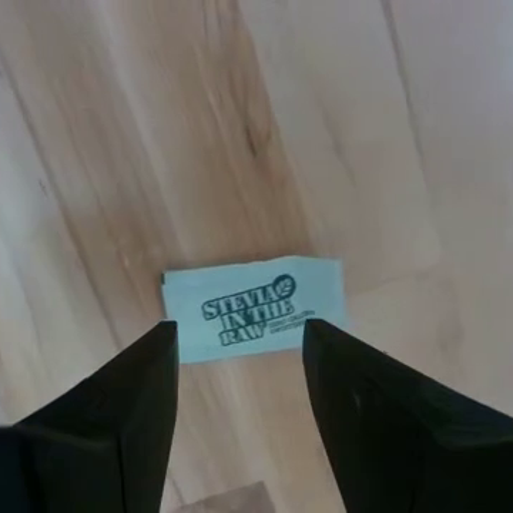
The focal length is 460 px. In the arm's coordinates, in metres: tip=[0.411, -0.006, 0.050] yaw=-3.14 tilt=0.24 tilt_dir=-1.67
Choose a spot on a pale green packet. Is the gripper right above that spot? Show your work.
Pale green packet: at (240, 305)
Going straight down, the gripper lands at: (230, 298)
Error right in the image ≈ 0.004 m
Error up in the image ≈ -0.003 m
Image right, in the arm's axes = (cos(yaw), sin(yaw)) = (cos(-3.14), sin(-3.14)) = (-1.000, -0.002)
Image up, in the arm's axes = (-sin(yaw), cos(yaw)) = (0.002, -1.000)
Move = error right · image right + error up · image up = 0.004 · (-1.000, -0.002) + (-0.003) · (0.002, -1.000) = (-0.004, 0.003) m
New position = tip + move = (0.411, -0.006) + (-0.004, 0.003) = (0.407, -0.003) m
Distance to move = √((-0.004)² + 0.003²) = 0.005 m
Lined up (within 0.02 m)? 0.005 < 0.02, so yes
